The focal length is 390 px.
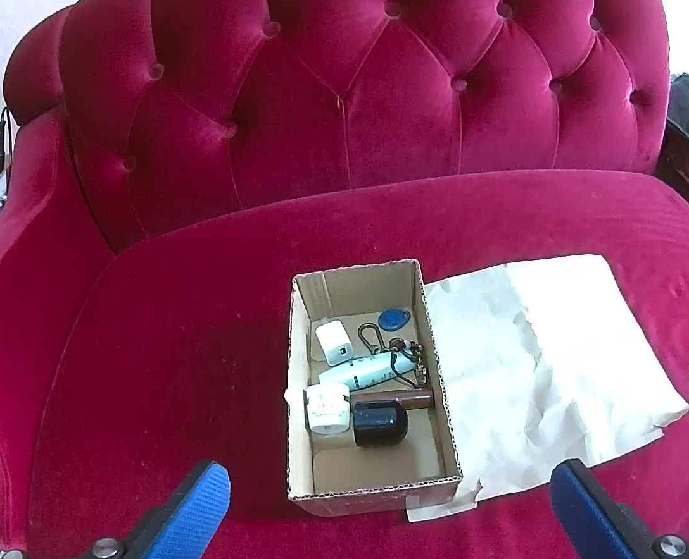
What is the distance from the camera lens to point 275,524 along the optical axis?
0.27 meters

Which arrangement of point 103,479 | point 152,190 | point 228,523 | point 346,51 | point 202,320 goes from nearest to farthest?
point 228,523 < point 103,479 < point 202,320 < point 346,51 < point 152,190

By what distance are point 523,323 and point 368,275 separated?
6.53 inches

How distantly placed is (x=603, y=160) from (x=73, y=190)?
930mm

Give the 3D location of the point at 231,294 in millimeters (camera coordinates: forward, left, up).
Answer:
(466, 139, -15)

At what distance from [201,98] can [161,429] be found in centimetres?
46.6

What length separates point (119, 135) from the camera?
533 mm

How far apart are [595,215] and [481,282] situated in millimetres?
245

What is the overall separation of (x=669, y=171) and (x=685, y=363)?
708 millimetres

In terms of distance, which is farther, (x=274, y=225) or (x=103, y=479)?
(x=274, y=225)

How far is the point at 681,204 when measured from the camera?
0.49 metres

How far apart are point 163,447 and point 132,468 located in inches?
1.71

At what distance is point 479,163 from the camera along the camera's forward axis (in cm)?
59.9

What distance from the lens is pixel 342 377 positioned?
33.2 cm

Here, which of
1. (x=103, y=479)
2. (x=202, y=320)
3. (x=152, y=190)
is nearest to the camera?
(x=103, y=479)

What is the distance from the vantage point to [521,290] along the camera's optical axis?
391mm

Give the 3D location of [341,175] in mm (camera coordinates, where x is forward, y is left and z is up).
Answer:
(606, 8, 166)

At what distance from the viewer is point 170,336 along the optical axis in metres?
0.43

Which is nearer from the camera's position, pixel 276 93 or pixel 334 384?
pixel 334 384

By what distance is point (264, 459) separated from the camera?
30.8cm

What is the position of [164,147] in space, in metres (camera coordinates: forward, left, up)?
(0.555, 0.289, 0.221)

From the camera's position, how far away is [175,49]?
0.49m

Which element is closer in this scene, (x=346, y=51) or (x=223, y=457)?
(x=223, y=457)
